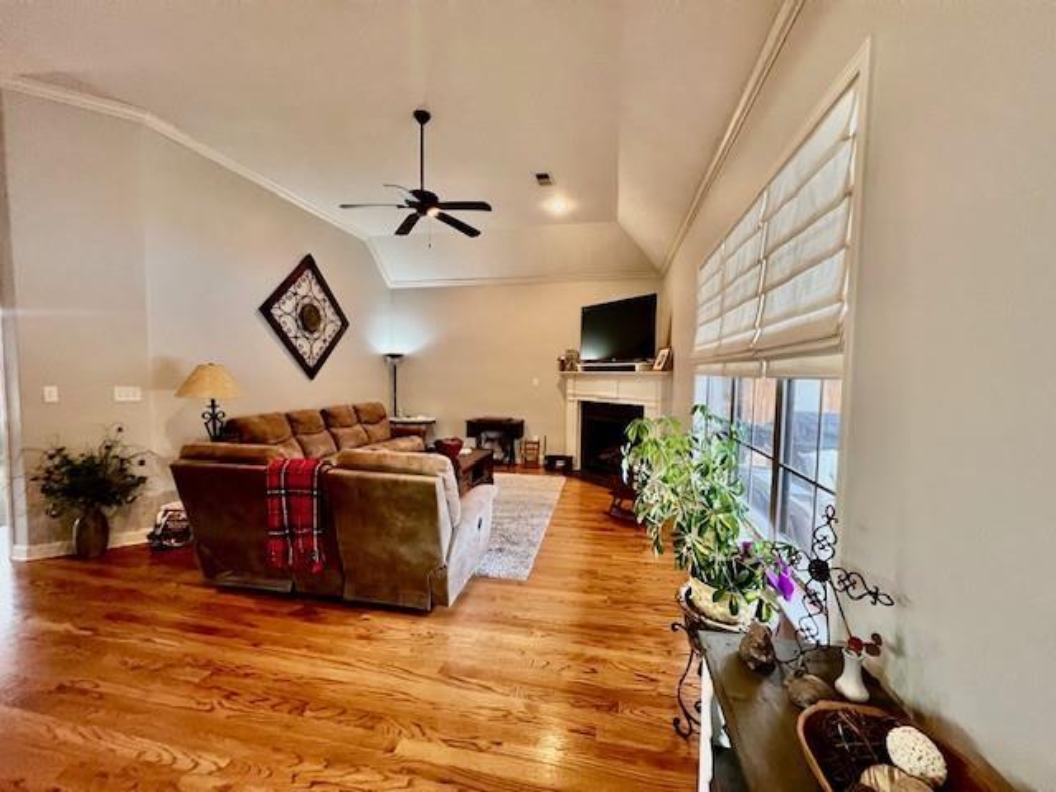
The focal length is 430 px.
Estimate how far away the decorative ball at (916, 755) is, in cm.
69.9
